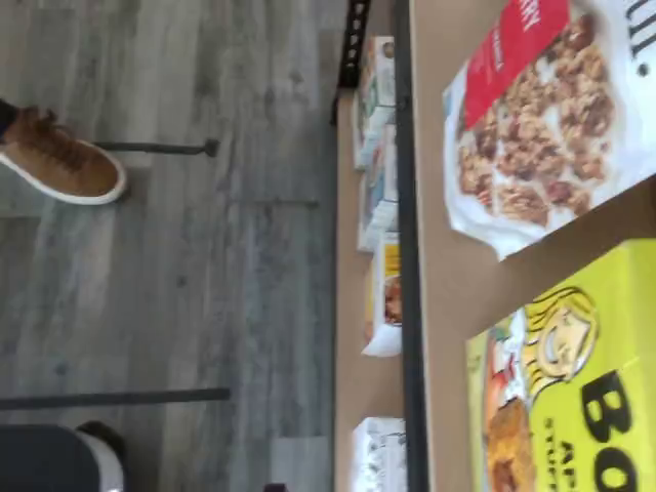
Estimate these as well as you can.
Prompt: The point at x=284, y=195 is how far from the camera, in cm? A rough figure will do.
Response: 116 centimetres

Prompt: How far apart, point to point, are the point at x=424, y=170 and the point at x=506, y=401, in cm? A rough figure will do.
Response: 16 centimetres

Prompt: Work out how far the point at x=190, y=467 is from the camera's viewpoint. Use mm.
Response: 979 millimetres

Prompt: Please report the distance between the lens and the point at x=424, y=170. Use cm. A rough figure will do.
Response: 38 centimetres

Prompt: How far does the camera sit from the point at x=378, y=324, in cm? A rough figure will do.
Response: 84 centimetres

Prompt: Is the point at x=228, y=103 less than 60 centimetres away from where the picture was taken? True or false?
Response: false

